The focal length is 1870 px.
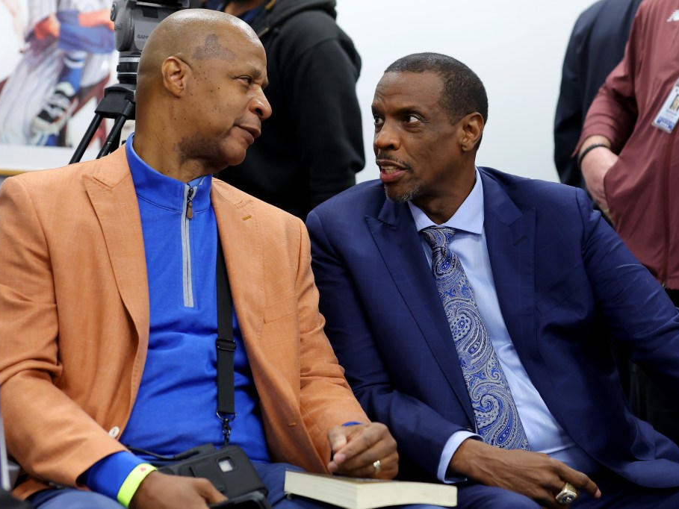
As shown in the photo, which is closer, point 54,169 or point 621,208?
point 54,169

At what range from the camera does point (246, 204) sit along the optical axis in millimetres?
4596

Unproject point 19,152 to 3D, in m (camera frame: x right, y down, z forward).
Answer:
(-1.31, -0.42, 7.61)

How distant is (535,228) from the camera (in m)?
4.87

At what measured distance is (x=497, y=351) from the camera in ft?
15.4

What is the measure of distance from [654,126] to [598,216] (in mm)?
934

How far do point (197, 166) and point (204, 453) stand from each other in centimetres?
99

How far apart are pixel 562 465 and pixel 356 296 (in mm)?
857

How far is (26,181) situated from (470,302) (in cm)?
126

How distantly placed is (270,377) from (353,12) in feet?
14.5

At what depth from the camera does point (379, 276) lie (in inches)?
184

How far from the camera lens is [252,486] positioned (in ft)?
11.8

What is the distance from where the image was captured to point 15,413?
3567 millimetres

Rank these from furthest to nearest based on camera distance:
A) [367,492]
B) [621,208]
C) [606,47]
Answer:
[606,47] → [621,208] → [367,492]

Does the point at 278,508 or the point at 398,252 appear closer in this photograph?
the point at 278,508

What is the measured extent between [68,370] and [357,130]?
2.57m

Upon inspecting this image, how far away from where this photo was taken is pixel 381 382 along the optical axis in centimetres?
463

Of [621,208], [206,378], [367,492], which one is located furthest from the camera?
[621,208]

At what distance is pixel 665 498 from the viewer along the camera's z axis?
14.4ft

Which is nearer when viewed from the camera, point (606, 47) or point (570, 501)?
point (570, 501)

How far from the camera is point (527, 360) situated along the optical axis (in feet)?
15.1

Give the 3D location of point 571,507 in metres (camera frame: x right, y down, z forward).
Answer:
(0.54, 0.60, 4.41)

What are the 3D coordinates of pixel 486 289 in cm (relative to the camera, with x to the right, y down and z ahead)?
(38, 9, 479)
